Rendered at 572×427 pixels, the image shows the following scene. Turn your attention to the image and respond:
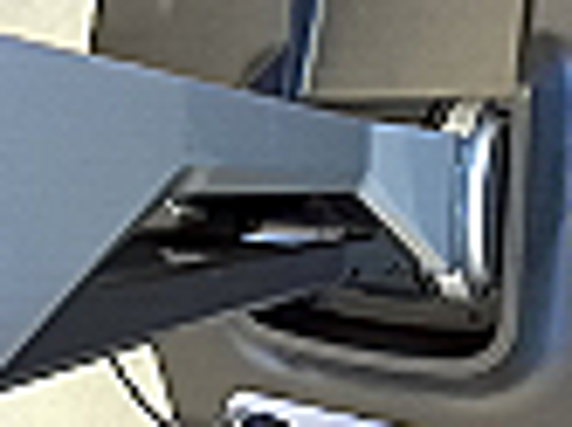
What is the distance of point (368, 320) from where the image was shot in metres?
0.462

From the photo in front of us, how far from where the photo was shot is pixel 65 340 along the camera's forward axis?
0.167 m

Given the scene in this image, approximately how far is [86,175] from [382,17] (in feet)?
1.263

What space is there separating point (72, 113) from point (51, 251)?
32mm

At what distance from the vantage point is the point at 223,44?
527 millimetres

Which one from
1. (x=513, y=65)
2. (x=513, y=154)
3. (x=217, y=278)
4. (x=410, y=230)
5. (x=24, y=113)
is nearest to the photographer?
(x=24, y=113)

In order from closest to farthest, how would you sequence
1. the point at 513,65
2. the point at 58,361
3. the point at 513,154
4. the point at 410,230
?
the point at 58,361, the point at 410,230, the point at 513,154, the point at 513,65

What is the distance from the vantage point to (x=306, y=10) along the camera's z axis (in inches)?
19.99

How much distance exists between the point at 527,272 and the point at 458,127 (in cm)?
9.6

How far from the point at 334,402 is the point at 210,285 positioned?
270 mm

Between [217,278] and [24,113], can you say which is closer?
[24,113]

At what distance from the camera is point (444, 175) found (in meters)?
0.313

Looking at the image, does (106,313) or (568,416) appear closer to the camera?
(106,313)

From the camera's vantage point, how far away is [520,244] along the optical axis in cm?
34.5

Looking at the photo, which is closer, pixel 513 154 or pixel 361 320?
pixel 513 154

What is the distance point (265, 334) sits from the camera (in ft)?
1.496

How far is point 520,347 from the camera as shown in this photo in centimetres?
35.5

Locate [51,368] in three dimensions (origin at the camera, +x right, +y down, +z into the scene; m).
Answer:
(-0.057, 0.038, 0.164)

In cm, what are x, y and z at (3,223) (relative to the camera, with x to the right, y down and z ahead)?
(-5.7, 0.2, 13.7)

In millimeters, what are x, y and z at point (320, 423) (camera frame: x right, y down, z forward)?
(26, 151, 450)

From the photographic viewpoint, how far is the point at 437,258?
1.022 ft

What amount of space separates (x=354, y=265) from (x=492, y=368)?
12.5 centimetres

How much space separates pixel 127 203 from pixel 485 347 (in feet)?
0.880
